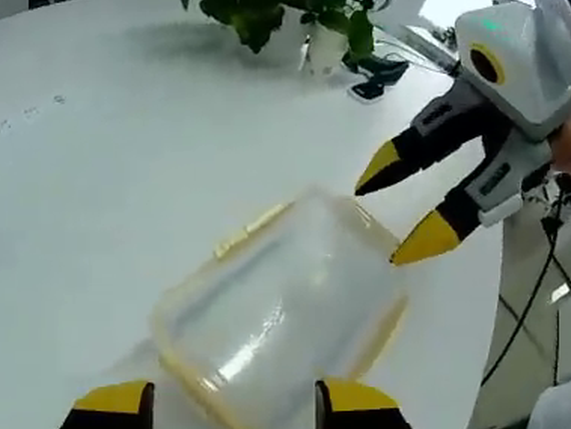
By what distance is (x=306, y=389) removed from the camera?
0.698 feet

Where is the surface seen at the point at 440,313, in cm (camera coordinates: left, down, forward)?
(-17.1, 10.4, 30.5)

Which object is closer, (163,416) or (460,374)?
(163,416)

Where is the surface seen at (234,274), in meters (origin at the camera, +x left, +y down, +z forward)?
(0.041, 0.049, 0.254)

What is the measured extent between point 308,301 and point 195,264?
0.324 ft

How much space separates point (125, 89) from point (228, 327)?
1.116ft

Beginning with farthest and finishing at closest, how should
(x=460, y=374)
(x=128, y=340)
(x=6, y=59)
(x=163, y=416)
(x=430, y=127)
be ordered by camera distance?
(x=6, y=59) > (x=460, y=374) > (x=430, y=127) > (x=128, y=340) > (x=163, y=416)

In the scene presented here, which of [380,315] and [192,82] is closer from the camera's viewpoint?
[380,315]

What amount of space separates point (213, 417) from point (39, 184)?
10.16 inches

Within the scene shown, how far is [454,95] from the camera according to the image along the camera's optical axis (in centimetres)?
20.6

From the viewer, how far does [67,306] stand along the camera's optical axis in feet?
0.610

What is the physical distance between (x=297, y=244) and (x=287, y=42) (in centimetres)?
41.9

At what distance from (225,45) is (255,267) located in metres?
0.477

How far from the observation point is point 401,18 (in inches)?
137.42

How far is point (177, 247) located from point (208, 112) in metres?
0.208

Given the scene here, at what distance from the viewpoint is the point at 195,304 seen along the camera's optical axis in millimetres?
226

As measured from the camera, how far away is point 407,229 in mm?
369

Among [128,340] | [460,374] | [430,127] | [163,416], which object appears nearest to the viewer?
[163,416]

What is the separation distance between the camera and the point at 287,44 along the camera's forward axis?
535 mm

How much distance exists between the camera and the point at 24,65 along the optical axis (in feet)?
1.161

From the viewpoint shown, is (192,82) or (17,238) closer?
(17,238)

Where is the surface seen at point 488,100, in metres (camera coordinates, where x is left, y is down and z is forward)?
(-0.147, -0.083, 0.184)

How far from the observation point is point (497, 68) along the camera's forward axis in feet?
0.444
